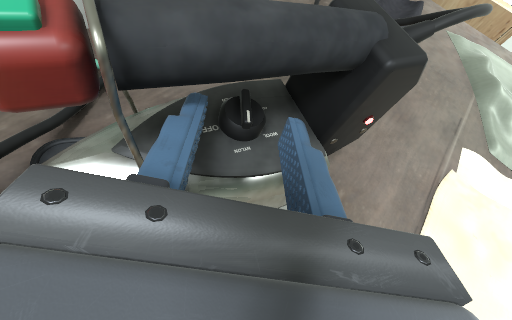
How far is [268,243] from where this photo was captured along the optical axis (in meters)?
0.06

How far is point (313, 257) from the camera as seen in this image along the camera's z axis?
6.1 centimetres

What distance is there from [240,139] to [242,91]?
0.03 metres

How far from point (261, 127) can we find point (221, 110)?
0.03 m

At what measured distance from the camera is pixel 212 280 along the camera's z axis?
49 mm

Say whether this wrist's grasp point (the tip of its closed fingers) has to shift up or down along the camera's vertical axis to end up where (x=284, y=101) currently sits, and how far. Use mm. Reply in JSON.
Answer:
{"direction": "up", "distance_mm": 23}

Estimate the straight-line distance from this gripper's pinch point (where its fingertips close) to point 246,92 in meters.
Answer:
0.03

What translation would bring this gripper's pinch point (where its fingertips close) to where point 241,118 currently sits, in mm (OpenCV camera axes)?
(-3, -3, 9)

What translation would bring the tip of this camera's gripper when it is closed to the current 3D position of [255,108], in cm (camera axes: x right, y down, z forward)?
(0.6, -1.1, 1.9)

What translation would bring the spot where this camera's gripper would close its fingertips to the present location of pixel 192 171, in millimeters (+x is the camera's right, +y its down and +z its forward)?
(-31, 30, 0)

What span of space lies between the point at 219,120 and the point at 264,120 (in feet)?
0.10

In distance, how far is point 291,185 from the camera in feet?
0.39

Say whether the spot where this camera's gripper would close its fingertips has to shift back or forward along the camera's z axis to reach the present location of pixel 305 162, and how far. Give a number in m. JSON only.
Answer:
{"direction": "back", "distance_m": 0.035}

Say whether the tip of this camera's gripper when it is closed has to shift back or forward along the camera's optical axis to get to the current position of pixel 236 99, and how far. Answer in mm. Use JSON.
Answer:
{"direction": "forward", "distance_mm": 19}

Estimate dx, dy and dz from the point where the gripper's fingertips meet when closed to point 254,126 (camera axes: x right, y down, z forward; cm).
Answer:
(0.5, 0.2, 1.1)

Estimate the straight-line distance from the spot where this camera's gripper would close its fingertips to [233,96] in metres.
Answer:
0.04

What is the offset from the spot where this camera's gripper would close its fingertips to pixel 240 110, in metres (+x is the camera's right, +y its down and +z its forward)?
(-0.004, -0.009, 0.015)

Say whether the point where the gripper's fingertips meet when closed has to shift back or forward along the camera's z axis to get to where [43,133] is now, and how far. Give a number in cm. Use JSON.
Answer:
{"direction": "forward", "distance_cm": 3.5}

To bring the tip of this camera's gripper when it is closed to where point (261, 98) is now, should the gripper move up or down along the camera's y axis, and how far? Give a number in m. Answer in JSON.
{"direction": "up", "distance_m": 0.024}

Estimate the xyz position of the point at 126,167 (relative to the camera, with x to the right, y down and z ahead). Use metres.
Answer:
(-0.073, 0.004, 0.145)
